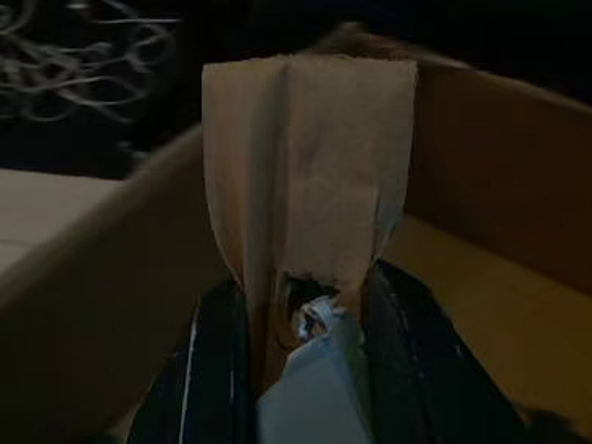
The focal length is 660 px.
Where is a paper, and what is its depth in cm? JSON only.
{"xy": [305, 178], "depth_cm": 10.5}
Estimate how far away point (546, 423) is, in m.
0.41
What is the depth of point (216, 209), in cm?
11.0
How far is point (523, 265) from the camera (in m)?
0.54
